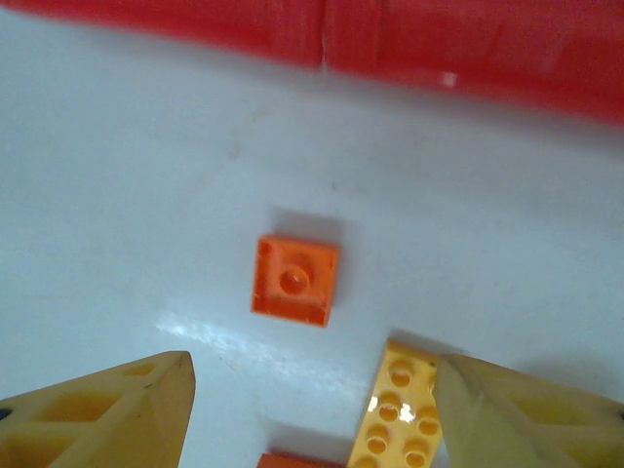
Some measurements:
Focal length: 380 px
### I need to know whether the yellow studded brick near (x=402, y=414) is less than 0.058 meters from the hand's fingertips. Yes or no?
No.

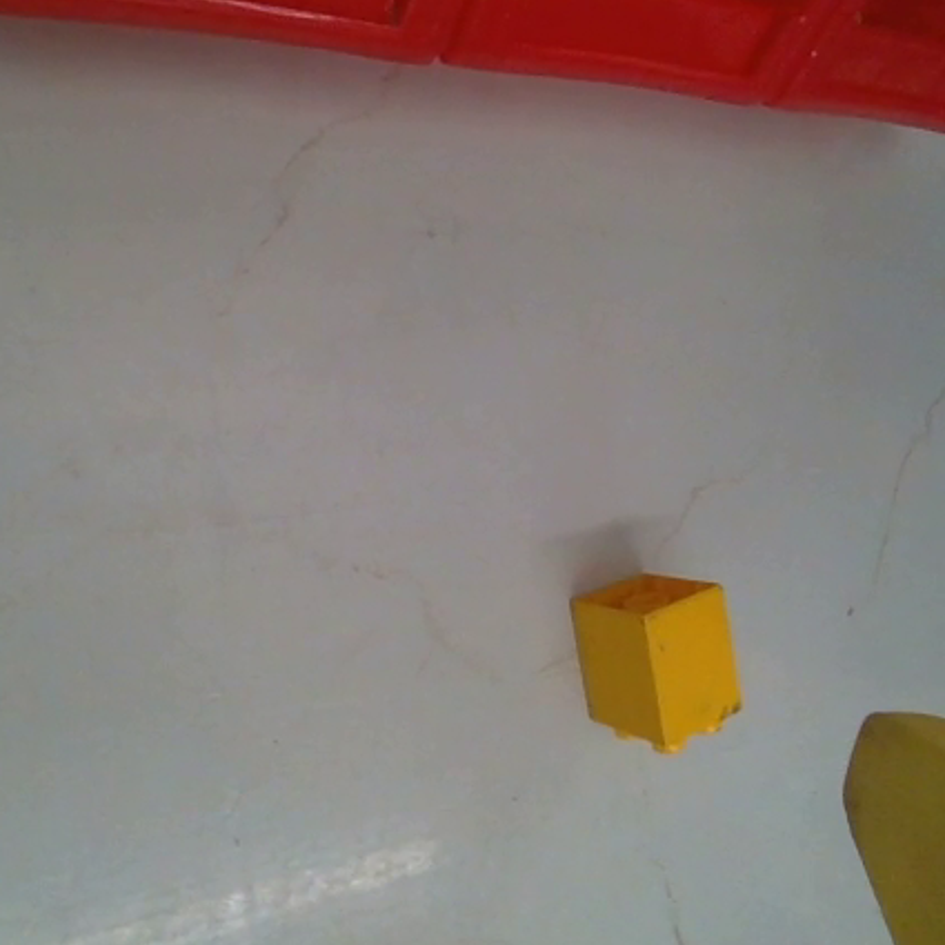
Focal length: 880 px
### I need to know whether the yellow square brick is less than 0.1 meters from the hand's fingertips. Yes or no?
No.

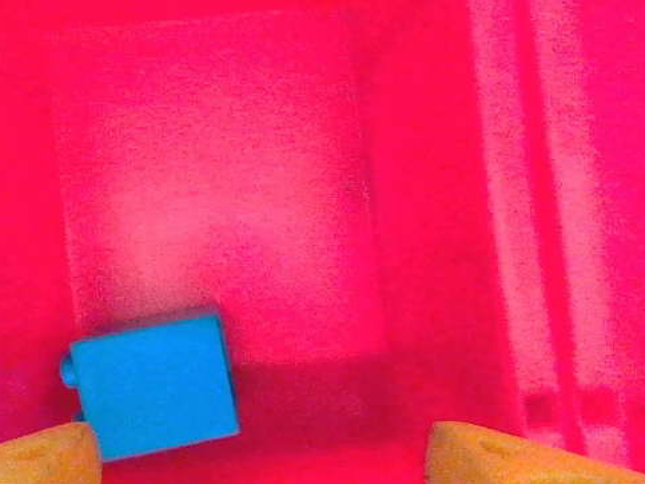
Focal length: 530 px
### I need to know whether the blue brick is less than 0.03 meters from the hand's fingertips. Yes or no?
No.

